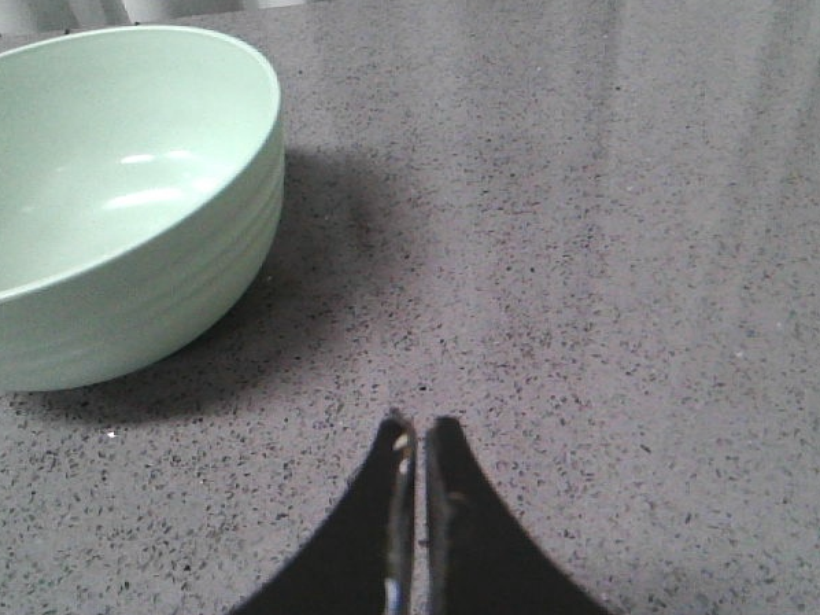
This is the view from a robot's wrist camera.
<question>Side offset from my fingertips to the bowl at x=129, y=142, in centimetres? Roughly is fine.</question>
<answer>15 centimetres to the left</answer>
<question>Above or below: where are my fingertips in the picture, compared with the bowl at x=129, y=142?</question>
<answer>below</answer>
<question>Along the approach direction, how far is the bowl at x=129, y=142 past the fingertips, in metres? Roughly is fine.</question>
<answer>0.27 metres</answer>
